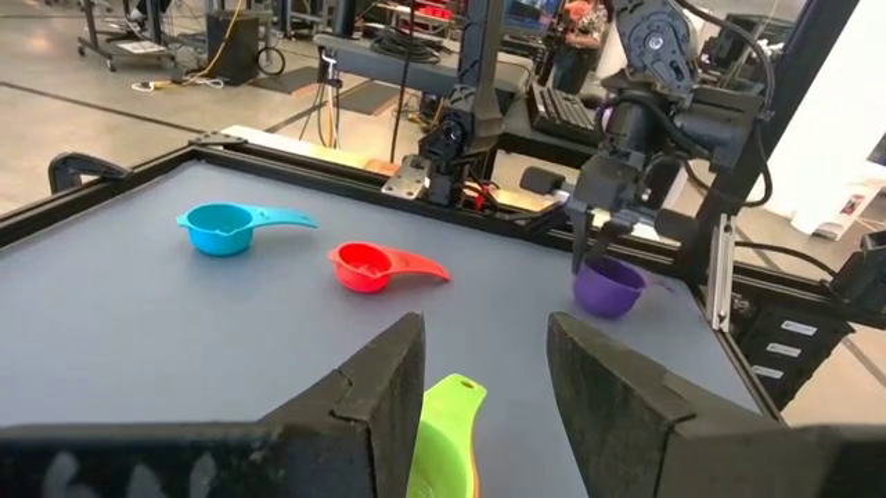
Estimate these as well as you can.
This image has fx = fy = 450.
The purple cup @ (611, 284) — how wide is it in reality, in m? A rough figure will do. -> 0.06
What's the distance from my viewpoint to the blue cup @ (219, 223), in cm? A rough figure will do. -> 47
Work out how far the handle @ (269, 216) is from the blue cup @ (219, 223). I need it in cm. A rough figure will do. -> 5
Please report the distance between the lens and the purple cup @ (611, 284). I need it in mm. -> 467
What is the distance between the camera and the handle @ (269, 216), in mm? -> 483
